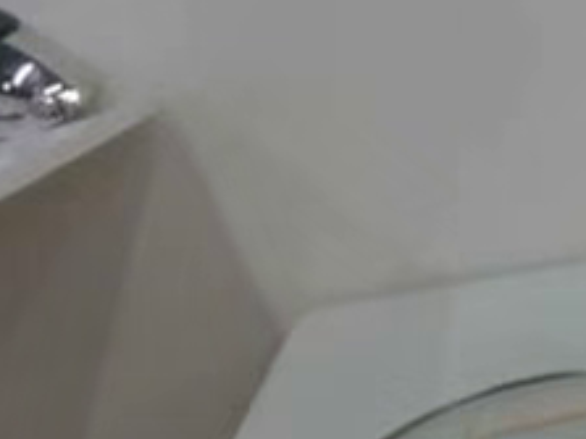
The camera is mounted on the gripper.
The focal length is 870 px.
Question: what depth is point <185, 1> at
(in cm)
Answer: 69.9 cm

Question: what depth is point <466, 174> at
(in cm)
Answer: 69.2 cm

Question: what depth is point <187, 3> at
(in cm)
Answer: 69.9 cm

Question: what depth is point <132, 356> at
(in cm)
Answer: 80.9 cm

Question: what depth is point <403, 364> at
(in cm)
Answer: 60.3 cm

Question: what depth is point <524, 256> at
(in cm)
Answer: 70.1 cm

